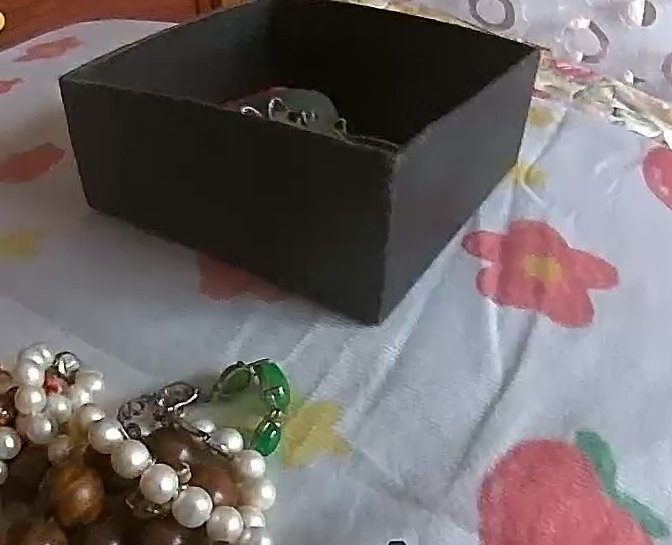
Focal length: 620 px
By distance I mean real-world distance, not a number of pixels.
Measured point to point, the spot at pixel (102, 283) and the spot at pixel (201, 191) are 4.5 cm apart.
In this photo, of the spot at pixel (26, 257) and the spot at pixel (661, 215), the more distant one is the spot at pixel (661, 215).
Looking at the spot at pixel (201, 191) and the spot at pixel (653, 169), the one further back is the spot at pixel (653, 169).
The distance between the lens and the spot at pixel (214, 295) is 18.8 cm.
